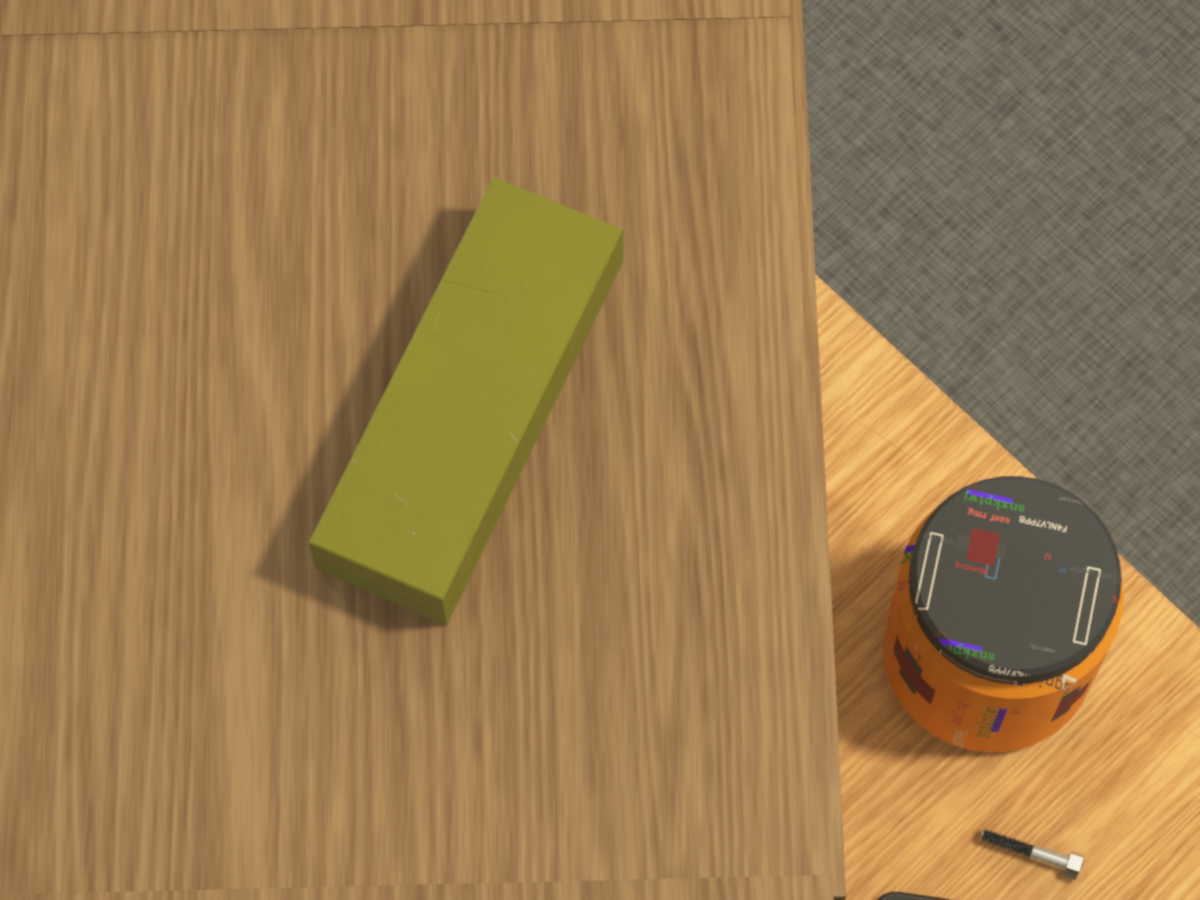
**Question:** Estimate the camera's range to the jar near (1002, 613). Reply in plain English.
**Answer:** The depth is 46.1 inches.

**Question:** Measure how far point (135, 424) and the block near (468, 401) are from each other. Reply in plain English.
**Answer:** They're about 3.9 inches apart.

**Question:** If you measured straight from the bolt near (1038, 853) to the jar near (1002, 613) with a ruler, what would you get? Reply in plain English.
**Answer:** Looks like 4.6 inches.

**Question:** From where this photo was taken, how far away is point (1098, 503)? Reply in plain English.
**Answer:** Around 79.4 inches.

**Question:** depth of point (186, 102)
Reply in plain English.
**Answer:** Its depth is about 37.2 inches.

**Question:** Am I right that point (1055, 580) is closer to the camera than point (674, 705), or not?
**Answer:** No

**Question:** In this image, which is closer: the bolt near (1038, 853) or the block near (468, 401)? Reply in plain English.
**Answer:** The block, by the look of it.

